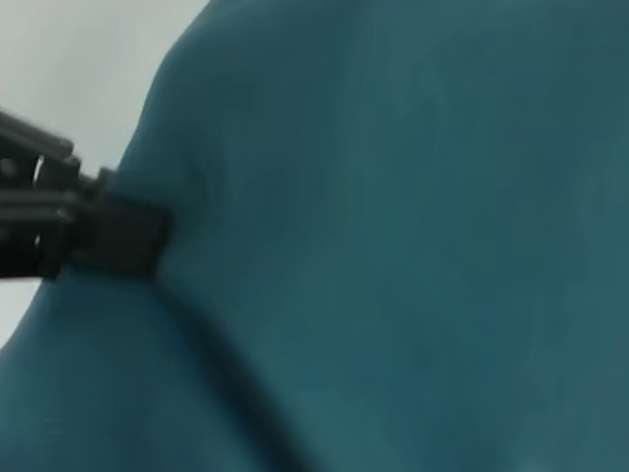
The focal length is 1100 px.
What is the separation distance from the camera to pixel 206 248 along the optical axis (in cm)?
31.9

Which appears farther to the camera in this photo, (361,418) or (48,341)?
(48,341)

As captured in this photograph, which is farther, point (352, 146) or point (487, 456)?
point (352, 146)

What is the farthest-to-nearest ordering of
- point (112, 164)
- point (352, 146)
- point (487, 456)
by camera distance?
point (112, 164), point (352, 146), point (487, 456)

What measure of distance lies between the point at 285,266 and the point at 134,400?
0.189ft

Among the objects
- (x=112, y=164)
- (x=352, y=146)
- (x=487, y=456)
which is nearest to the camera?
(x=487, y=456)

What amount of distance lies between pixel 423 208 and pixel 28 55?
211 millimetres

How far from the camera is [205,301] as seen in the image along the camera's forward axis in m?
0.31

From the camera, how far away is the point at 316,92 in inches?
12.58

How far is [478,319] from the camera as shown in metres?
0.27

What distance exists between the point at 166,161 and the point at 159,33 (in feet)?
0.23

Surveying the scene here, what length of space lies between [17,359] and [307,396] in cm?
10.1

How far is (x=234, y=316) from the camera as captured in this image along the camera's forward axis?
30.3cm

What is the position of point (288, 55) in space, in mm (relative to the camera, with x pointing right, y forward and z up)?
(-8, 328, 54)

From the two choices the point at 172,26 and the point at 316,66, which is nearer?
the point at 316,66

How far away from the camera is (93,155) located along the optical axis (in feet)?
1.24

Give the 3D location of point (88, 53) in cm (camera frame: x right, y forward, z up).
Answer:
(-8.4, 40.7, 6.8)

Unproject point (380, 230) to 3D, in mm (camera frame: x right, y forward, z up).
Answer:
(17, 288, 1)

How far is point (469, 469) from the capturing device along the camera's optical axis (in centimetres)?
25.1

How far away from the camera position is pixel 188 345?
31.0 centimetres

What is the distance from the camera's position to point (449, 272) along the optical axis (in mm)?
273

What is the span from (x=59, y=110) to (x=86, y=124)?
0.064 ft
